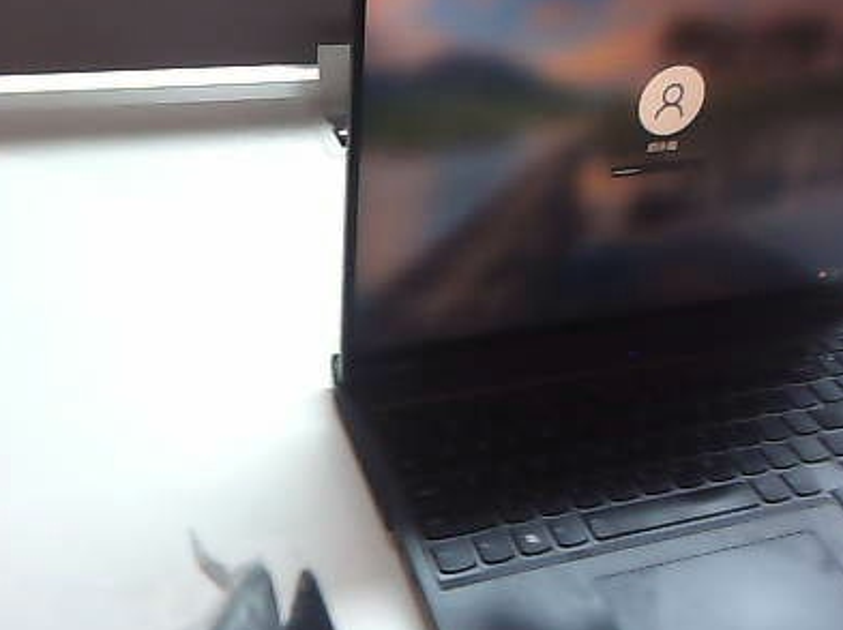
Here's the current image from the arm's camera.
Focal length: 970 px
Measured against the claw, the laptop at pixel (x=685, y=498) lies right.
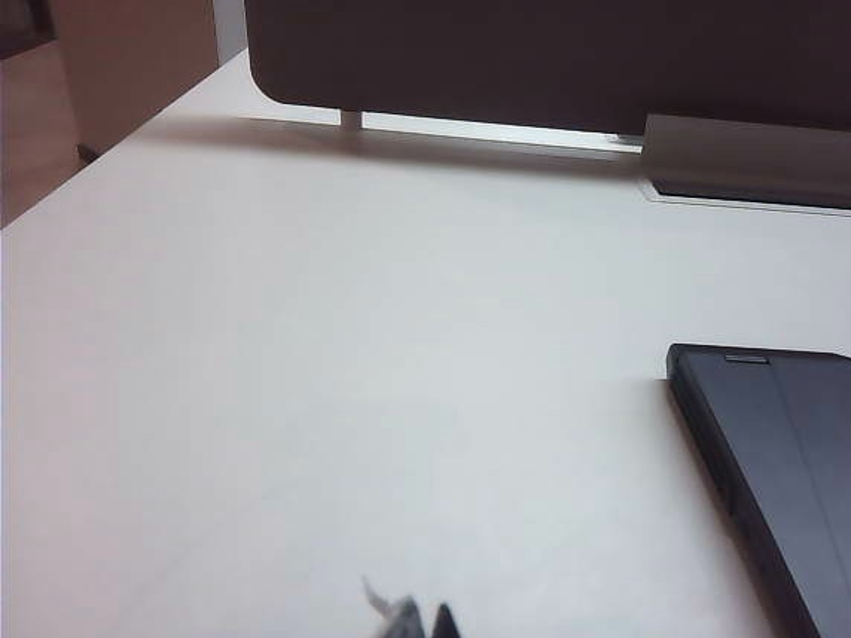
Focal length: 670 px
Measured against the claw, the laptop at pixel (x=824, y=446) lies right.
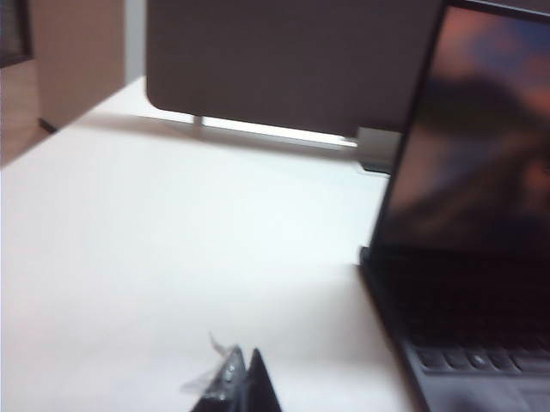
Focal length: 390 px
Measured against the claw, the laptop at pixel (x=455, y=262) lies right.
